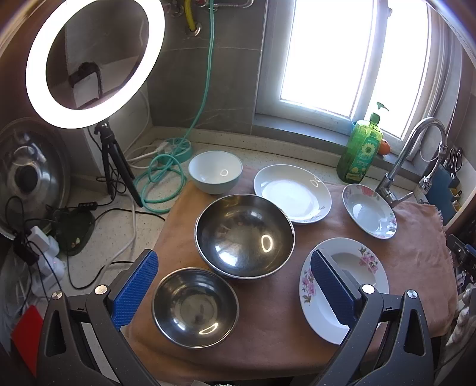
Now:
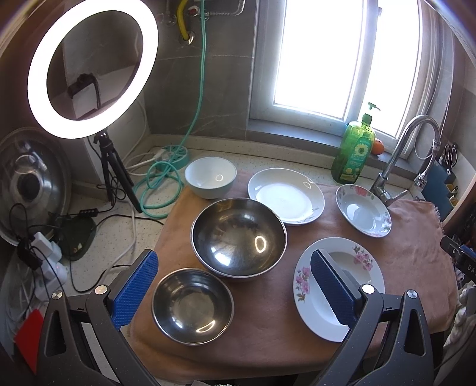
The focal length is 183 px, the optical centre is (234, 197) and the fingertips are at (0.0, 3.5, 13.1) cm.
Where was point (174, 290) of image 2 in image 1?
[175, 290]
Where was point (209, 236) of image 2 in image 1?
[214, 233]
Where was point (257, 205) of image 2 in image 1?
[265, 202]
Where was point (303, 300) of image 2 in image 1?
[309, 302]
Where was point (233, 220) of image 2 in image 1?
[239, 217]
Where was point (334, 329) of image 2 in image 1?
[339, 332]
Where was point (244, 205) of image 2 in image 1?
[251, 202]
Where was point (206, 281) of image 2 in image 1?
[209, 281]
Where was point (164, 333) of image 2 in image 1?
[165, 335]
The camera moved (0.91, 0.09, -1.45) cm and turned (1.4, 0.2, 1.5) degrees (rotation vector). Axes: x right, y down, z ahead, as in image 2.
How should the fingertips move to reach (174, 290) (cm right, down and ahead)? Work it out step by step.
In image 1: (175, 290)
Lens distortion: too large to triangulate
Depth ~ 23.0 cm
Right of the camera ~ -8.7 cm
Down from the camera ~ 13.5 cm
Offset = (right, down, depth) - fingertips = (-8.7, 13.5, 23.0) - (0.0, 3.5, 13.1) = (-8.7, 10.0, 9.9) cm
Is that point where the fingertips would close? no
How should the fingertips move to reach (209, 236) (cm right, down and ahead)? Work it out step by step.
In image 1: (214, 233)
Lens distortion: small
Corrected for the turn = (214, 233) rotated by (-1.4, -0.2, -1.5) degrees = (214, 238)
Parallax in x = 214 - 209 = 5 px, too small to triangulate
Depth ~ 28.6 cm
Right of the camera = (x - centre x) * depth / focal length = (209 - 234) * 28.6 / 183 = -3.9 cm
Down from the camera = (y - centre y) * depth / focal length = (236 - 197) * 28.6 / 183 = 6.1 cm
Offset = (right, down, depth) - fingertips = (-3.9, 6.1, 28.6) - (0.0, 3.5, 13.1) = (-3.9, 2.6, 15.5) cm
Is that point where the fingertips would close? no
